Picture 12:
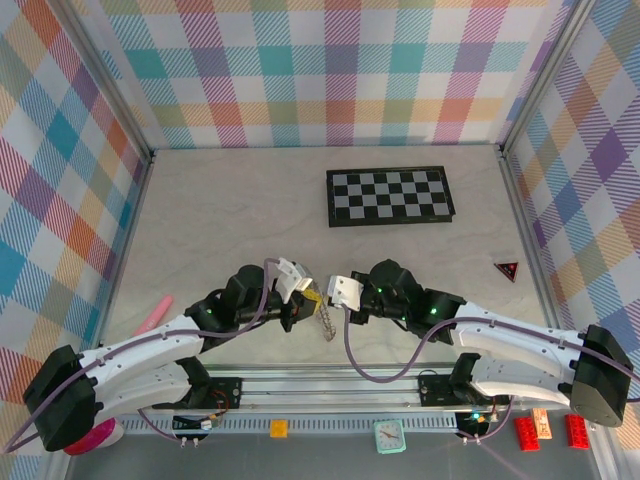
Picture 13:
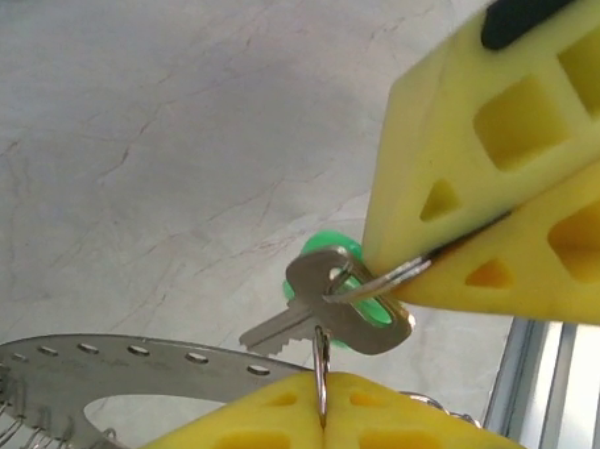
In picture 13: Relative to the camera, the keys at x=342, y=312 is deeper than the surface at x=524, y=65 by 2.6 cm.
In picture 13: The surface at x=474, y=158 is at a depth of 6.8 cm.
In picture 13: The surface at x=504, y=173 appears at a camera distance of 6.9 cm.
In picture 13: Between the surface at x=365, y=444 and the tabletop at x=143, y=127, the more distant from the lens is the tabletop at x=143, y=127.
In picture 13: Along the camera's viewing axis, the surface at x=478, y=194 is 6.9 cm out.
